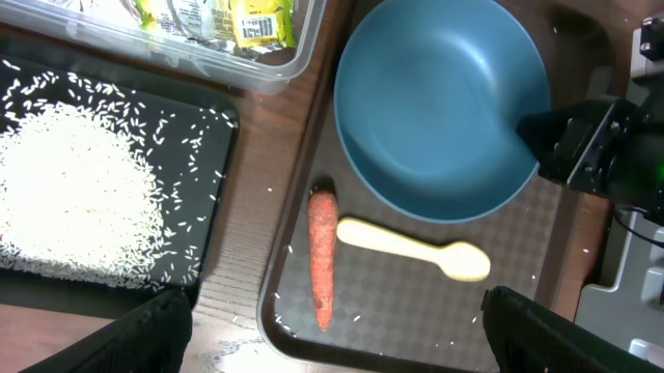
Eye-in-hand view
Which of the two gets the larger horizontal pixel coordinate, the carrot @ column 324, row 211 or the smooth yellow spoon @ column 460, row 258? the smooth yellow spoon
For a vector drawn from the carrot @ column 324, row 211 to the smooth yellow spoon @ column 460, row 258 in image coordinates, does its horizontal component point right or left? right
